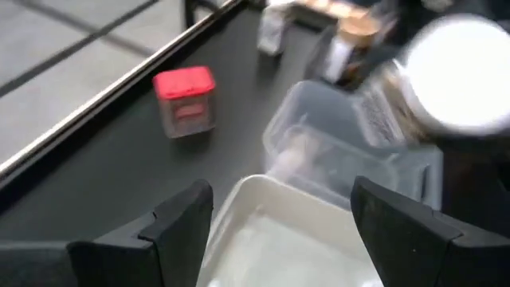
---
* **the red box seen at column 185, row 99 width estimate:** 72 mm
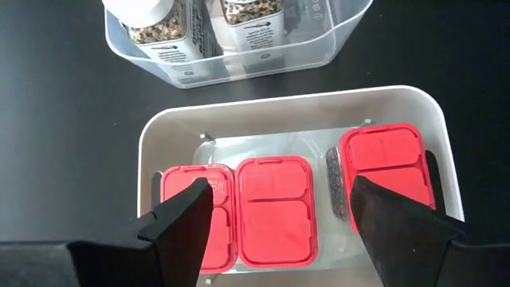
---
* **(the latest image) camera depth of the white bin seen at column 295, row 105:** 178 mm
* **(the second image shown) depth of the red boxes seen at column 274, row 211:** 152 mm
